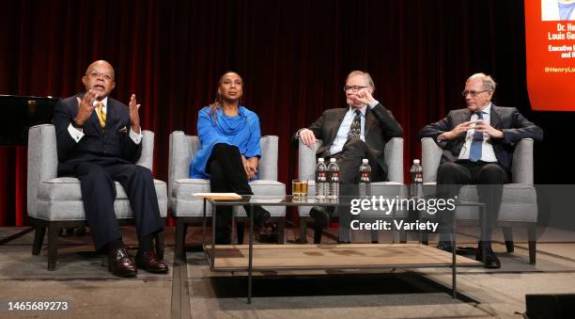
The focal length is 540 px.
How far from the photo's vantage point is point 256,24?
480 cm

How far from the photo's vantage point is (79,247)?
3.20m

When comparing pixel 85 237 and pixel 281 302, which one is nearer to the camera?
pixel 281 302

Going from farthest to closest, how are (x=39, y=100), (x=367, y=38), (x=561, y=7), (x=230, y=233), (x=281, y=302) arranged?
(x=367, y=38)
(x=561, y=7)
(x=39, y=100)
(x=230, y=233)
(x=281, y=302)

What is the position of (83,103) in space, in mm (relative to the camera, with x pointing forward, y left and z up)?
(2602, 978, 270)

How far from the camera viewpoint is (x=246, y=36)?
15.6ft

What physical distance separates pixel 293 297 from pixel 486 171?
1.40 m

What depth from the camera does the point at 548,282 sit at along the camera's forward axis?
7.84 ft

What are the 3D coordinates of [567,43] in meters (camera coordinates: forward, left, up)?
(4.25, -2.18, 0.90)

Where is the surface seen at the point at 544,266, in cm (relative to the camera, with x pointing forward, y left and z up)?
(279, -132, -55)

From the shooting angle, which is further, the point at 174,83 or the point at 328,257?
the point at 174,83

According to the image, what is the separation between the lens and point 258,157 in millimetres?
3301

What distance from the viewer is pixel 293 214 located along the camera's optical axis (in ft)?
16.0

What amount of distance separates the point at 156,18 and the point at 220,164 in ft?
7.19

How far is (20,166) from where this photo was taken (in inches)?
168

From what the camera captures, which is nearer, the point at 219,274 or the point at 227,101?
the point at 219,274

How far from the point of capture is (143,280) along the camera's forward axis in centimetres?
228

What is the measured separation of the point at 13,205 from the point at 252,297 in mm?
3056

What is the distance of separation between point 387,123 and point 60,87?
2747 millimetres

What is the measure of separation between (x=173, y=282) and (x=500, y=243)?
237cm

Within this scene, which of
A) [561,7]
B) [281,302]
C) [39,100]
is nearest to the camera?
[281,302]

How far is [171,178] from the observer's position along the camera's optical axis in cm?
320

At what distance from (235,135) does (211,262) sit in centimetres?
137
